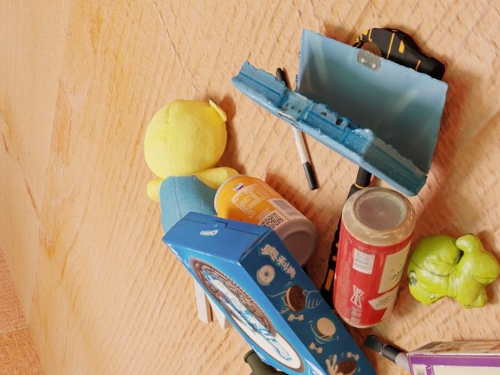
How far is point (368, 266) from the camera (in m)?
0.655
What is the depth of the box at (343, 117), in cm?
66.7
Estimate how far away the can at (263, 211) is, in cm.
87.6
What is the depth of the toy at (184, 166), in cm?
98.6
